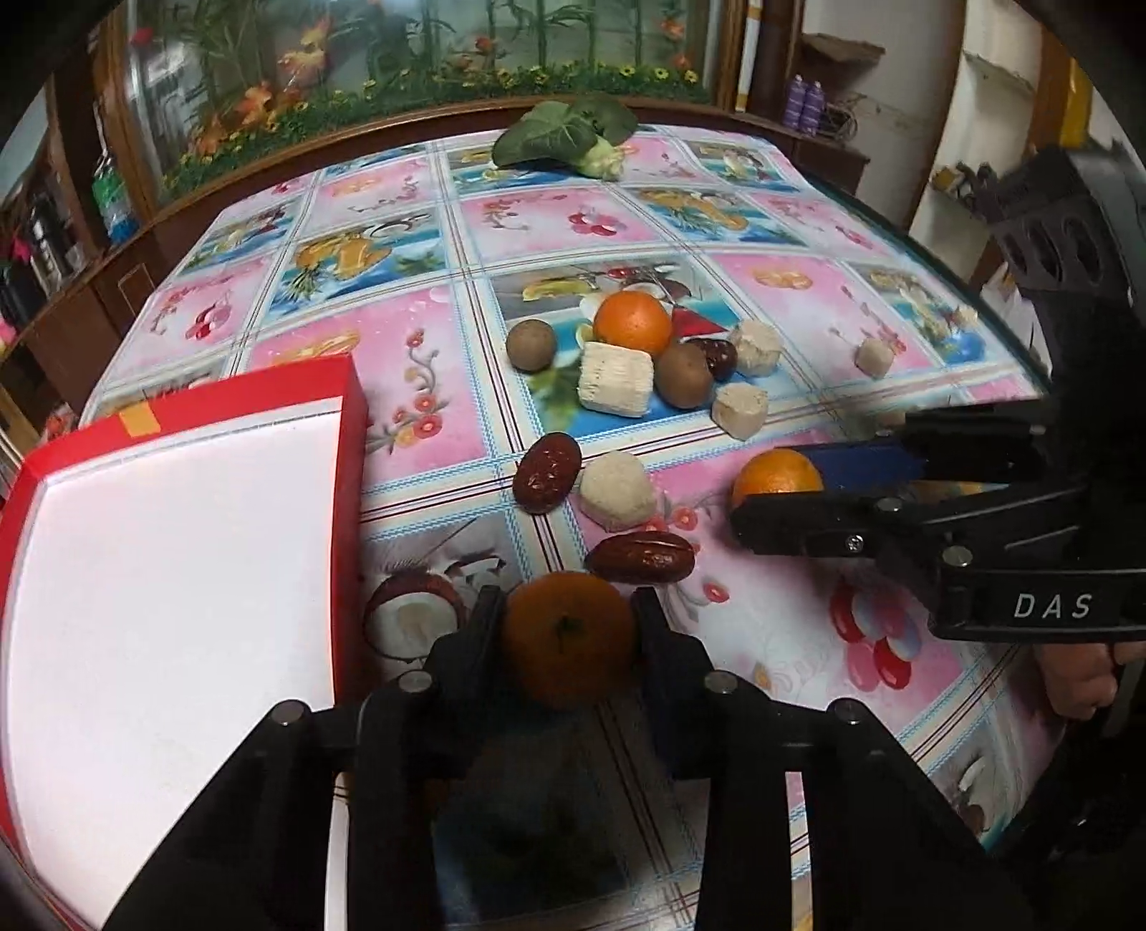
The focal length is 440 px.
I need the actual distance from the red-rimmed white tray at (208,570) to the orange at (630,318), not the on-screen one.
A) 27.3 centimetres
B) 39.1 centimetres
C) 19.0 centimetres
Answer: C
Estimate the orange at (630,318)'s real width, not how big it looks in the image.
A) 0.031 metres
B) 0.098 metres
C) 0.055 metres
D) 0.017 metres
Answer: A
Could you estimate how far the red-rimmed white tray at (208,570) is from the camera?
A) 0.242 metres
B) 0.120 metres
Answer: B
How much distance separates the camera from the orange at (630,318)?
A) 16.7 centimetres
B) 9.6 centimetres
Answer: A
